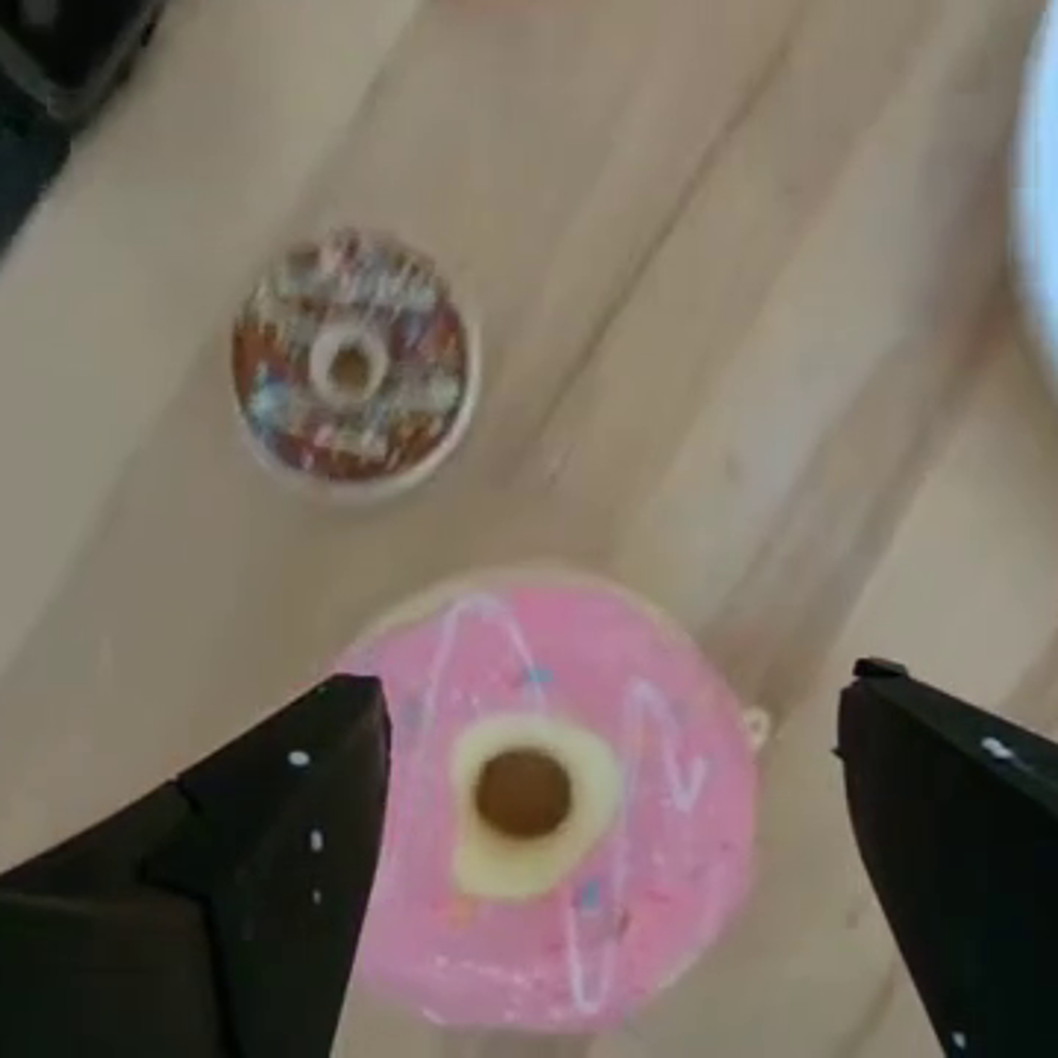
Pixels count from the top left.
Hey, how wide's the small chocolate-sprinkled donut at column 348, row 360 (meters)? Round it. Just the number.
0.05
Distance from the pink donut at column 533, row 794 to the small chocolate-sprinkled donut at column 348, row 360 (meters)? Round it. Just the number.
0.09
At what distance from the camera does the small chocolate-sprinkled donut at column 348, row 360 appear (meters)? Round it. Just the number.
0.17
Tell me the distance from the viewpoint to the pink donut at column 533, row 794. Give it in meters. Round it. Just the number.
0.17
